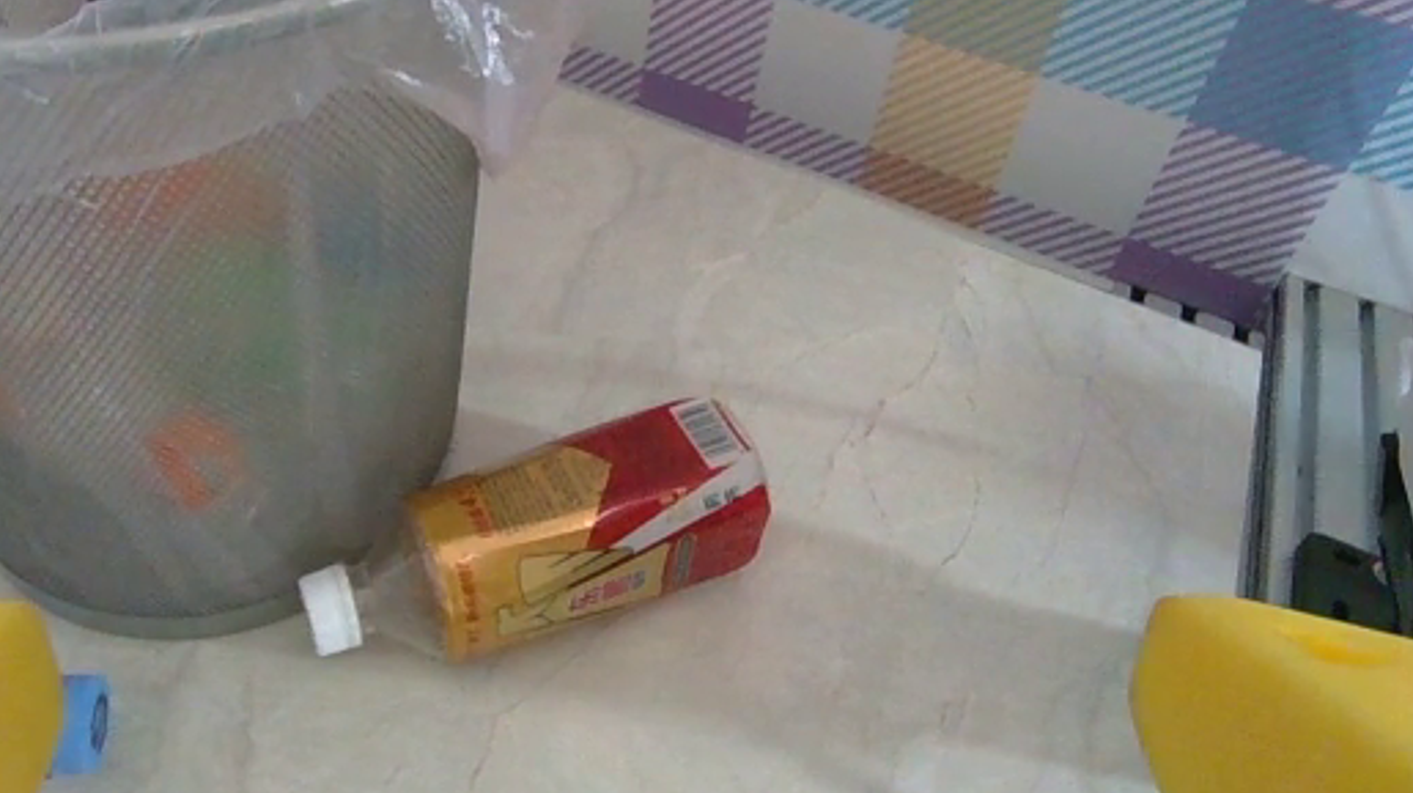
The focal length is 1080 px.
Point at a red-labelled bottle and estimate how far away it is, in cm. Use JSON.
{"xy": [577, 536], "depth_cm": 40.0}
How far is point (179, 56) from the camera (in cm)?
23.7
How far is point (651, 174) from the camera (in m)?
0.681
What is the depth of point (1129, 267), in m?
0.701
